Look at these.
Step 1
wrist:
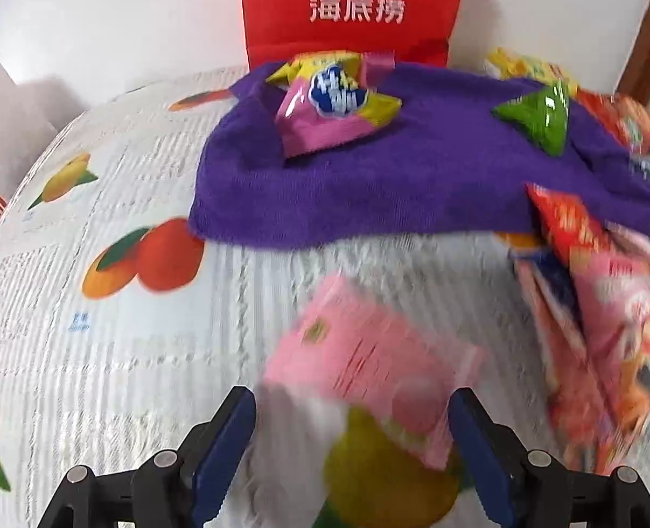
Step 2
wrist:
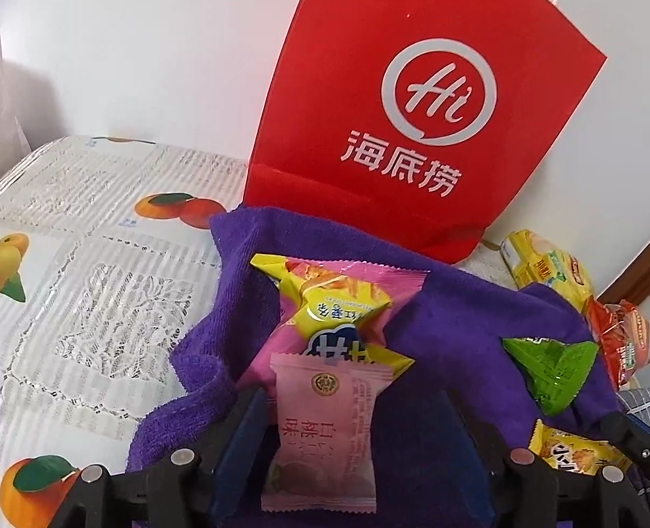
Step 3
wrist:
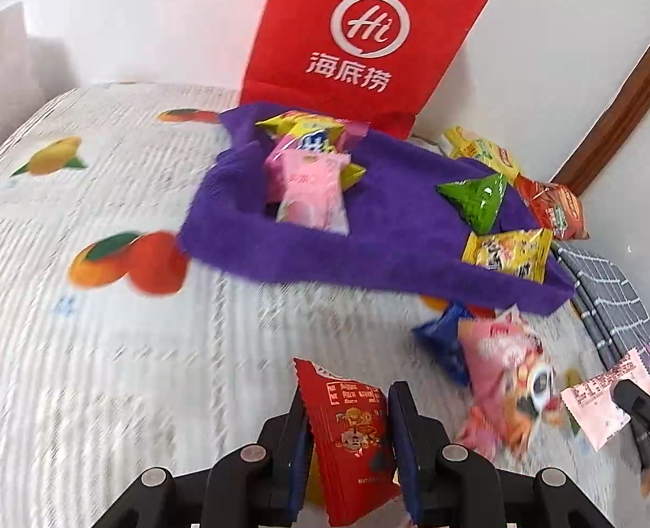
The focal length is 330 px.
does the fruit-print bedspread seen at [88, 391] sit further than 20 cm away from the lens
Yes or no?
No.
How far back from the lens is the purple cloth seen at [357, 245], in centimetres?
20.3
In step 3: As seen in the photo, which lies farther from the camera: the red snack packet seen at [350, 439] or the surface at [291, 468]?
red snack packet seen at [350, 439]
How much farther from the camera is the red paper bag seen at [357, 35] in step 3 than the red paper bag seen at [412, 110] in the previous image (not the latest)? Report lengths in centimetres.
8.6
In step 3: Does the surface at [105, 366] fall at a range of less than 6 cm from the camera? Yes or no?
No.
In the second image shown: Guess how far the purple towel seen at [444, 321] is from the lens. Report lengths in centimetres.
25.2
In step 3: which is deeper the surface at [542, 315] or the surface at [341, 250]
surface at [542, 315]
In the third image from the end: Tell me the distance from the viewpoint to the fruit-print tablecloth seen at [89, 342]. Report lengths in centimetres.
13.5
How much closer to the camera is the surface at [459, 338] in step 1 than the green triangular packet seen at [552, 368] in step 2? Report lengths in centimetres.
6.8
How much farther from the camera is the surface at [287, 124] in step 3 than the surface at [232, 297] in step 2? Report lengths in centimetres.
9.0
